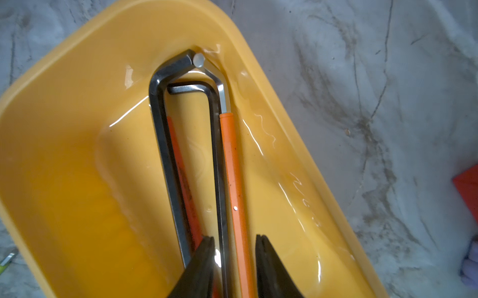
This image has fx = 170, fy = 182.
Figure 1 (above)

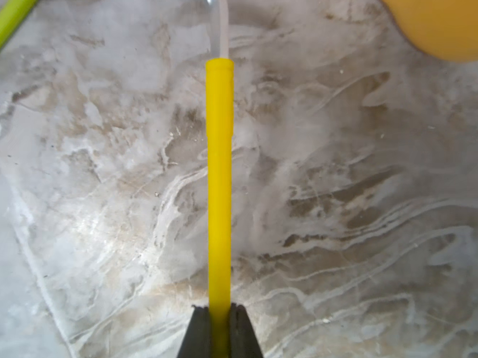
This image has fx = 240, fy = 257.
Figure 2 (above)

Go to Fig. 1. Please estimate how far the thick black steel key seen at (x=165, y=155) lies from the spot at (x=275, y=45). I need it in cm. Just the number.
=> 12.3
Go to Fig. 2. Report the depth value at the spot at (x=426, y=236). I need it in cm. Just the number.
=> 14.7
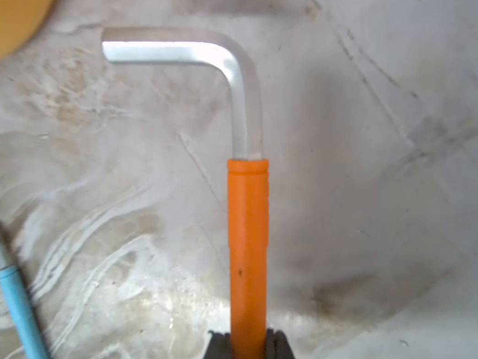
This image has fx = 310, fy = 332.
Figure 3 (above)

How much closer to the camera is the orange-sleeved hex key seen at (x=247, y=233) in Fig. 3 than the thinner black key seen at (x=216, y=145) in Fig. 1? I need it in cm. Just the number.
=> 5.8
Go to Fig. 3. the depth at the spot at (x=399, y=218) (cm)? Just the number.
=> 11.8
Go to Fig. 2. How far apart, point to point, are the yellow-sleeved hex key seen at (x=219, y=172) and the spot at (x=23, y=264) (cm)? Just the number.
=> 13.3
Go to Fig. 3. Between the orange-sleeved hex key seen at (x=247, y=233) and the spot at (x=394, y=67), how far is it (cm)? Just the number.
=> 8.3
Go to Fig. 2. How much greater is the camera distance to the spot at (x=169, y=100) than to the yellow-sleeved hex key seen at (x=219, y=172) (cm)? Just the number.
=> 5.3
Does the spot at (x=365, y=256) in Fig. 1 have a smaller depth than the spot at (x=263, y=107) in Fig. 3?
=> yep
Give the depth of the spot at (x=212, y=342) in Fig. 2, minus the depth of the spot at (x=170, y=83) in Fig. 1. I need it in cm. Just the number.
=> -6.0
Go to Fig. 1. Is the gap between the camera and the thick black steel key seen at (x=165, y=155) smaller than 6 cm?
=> nope
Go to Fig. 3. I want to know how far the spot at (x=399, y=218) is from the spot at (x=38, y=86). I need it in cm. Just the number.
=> 15.5
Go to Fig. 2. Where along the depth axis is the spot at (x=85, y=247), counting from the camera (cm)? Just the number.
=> 12.9
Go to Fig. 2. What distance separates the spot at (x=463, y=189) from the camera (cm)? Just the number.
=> 14.8
